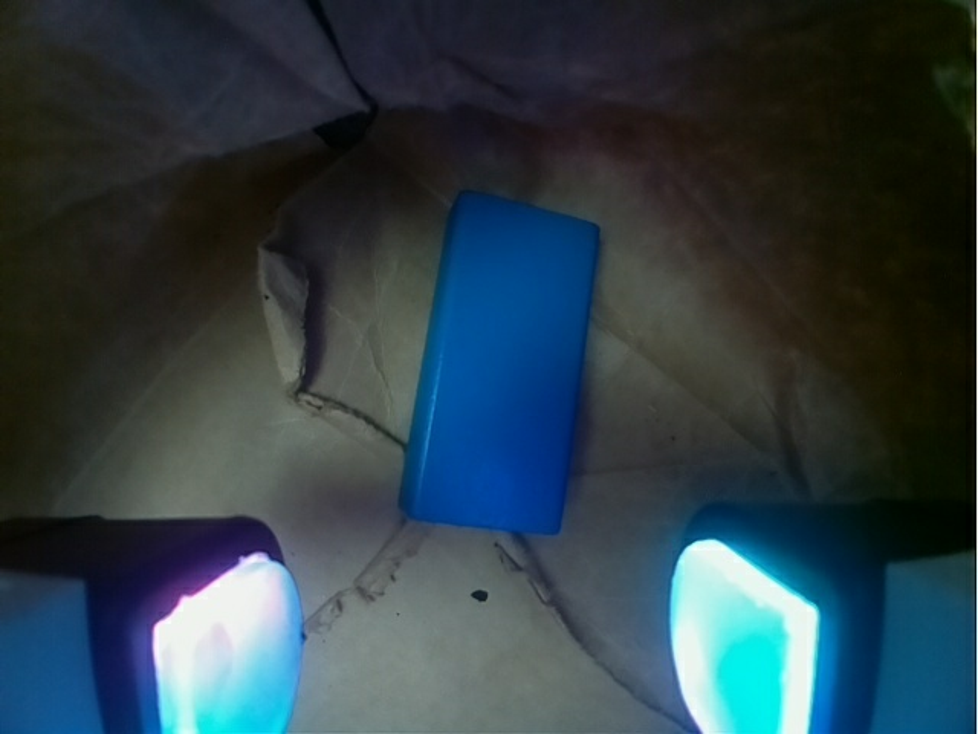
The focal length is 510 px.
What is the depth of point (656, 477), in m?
0.110
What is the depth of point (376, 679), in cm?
10.6
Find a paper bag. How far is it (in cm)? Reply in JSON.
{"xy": [734, 184], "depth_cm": 11.5}
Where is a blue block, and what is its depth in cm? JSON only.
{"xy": [501, 361], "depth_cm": 9.3}
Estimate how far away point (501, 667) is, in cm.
10.6
